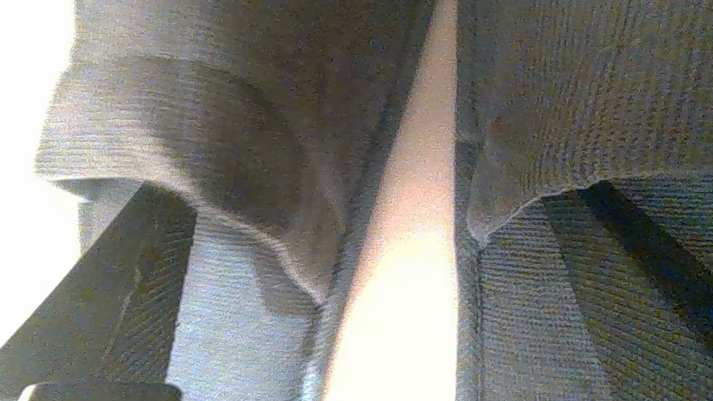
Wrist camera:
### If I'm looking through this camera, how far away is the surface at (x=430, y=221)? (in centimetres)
It's roughly 14.2 cm from the lens.

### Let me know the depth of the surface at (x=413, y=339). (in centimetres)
I'd estimate 14.9 cm.

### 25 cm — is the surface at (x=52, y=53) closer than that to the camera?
Yes.

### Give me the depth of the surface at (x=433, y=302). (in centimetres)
It's roughly 14.6 cm from the lens.

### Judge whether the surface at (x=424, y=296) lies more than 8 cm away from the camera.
Yes.

